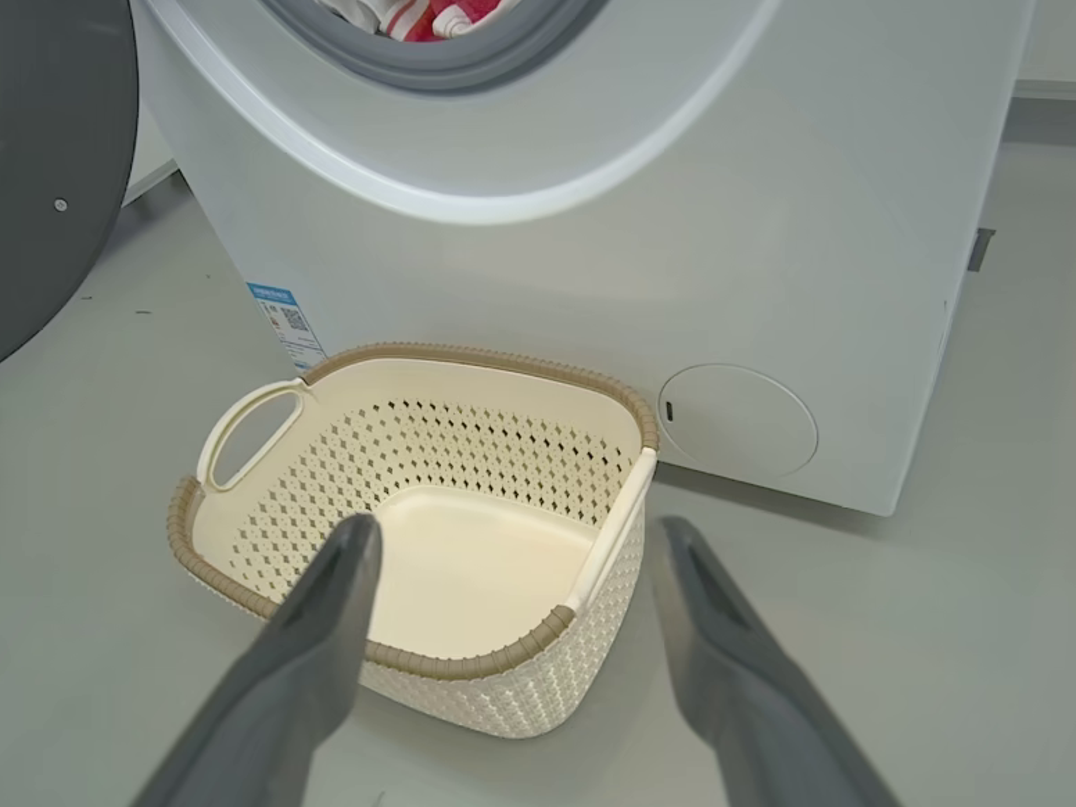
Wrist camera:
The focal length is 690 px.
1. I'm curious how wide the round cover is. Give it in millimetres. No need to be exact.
100
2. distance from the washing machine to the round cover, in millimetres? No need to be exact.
128
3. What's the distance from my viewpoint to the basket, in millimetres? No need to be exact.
532
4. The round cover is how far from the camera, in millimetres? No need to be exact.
434
